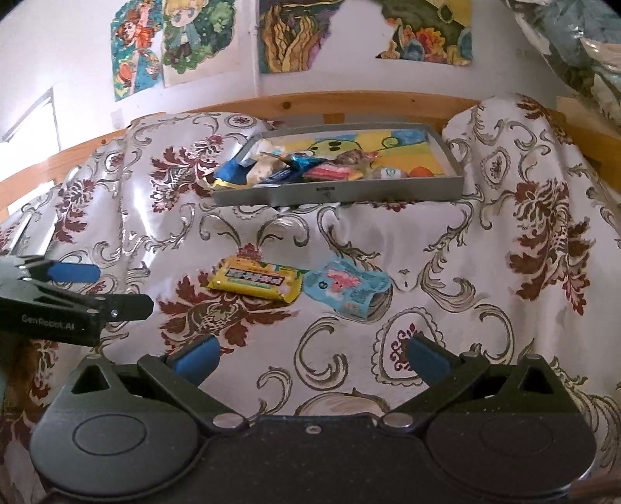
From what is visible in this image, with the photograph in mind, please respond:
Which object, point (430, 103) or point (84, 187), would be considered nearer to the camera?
point (84, 187)

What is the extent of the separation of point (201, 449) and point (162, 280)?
0.323 meters

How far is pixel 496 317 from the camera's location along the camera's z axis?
0.216m

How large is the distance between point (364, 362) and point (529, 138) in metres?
0.379

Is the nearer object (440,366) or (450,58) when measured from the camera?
(440,366)

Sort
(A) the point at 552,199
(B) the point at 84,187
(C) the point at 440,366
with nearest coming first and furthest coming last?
(C) the point at 440,366 → (A) the point at 552,199 → (B) the point at 84,187

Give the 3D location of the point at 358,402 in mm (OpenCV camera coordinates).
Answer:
(32, 96, 188)

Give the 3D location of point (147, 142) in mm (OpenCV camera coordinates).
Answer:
(-327, -246, 464)

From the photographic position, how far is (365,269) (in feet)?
1.026

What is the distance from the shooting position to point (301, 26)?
1.700ft

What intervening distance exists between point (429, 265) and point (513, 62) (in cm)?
62.3

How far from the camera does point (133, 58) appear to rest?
602 mm

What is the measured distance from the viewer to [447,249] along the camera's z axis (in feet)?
1.026

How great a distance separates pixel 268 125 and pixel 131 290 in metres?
0.461

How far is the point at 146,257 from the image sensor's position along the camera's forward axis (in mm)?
340

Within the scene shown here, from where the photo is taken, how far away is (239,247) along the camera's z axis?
36.5 centimetres

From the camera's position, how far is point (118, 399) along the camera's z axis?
5.4 centimetres

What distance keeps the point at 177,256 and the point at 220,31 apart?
0.634m

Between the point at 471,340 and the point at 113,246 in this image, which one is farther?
the point at 113,246

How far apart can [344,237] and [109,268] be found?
32.8 centimetres

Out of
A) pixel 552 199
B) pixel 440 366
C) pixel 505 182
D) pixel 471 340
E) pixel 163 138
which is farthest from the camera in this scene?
pixel 163 138

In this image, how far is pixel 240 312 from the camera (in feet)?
0.944

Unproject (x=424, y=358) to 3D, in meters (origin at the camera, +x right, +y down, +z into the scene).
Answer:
(0.044, 0.037, 0.107)
